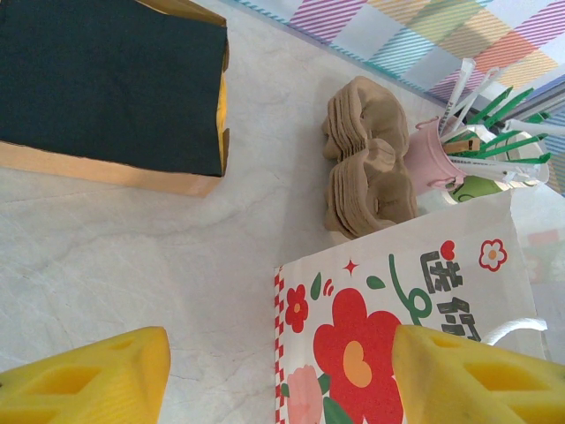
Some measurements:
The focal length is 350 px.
Check if the spot at (114, 146) is closer to camera than the spot at (161, 57). Answer yes or no.
yes

Would you say the spot at (354, 155) is behind the spot at (332, 321), depth-wise, from the camera's view? Answer yes or no.
yes

How far does the spot at (332, 321) sit from the spot at (389, 92)? Tell me briefly.
approx 13.3 inches

How much more remote from the camera is the spot at (389, 92) than the spot at (508, 171)? Tell me briefly.
2.8 inches farther.

